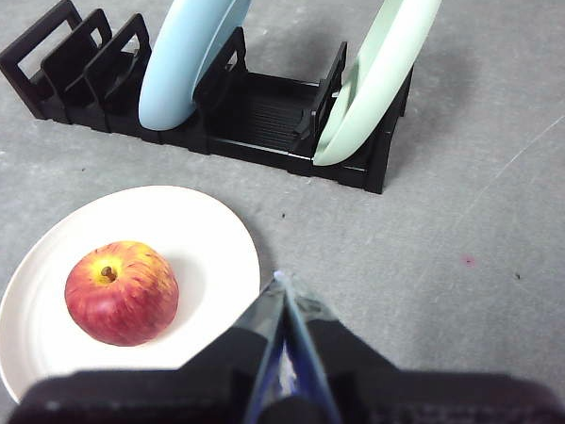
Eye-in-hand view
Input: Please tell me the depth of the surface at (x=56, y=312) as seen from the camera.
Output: It's about 34.8 centimetres away.
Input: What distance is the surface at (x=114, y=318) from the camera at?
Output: Depth: 27.6 centimetres.
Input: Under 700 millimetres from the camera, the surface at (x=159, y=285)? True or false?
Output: true
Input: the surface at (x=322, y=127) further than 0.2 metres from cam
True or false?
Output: true
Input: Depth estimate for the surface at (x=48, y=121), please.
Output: Close to 49.2 centimetres.
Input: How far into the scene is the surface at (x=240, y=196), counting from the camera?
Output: It's about 40.7 centimetres away.
